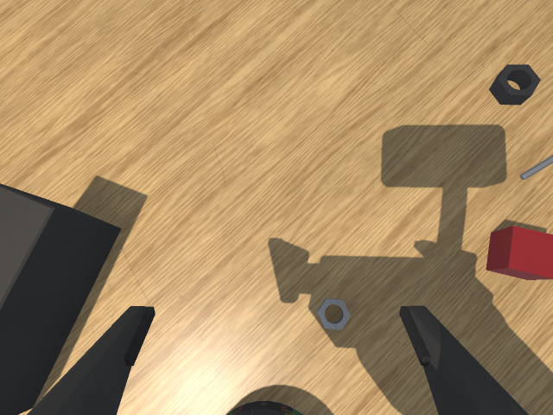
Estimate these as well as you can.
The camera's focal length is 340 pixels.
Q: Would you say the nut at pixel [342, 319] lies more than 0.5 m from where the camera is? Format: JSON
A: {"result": false}
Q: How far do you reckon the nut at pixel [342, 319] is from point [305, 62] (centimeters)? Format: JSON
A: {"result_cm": 20.5}
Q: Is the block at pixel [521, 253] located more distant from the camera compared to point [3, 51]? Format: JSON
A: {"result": false}
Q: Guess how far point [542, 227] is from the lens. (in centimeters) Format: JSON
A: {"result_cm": 23.7}
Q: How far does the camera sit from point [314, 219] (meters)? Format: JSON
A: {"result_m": 0.252}
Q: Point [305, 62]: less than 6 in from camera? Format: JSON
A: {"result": false}
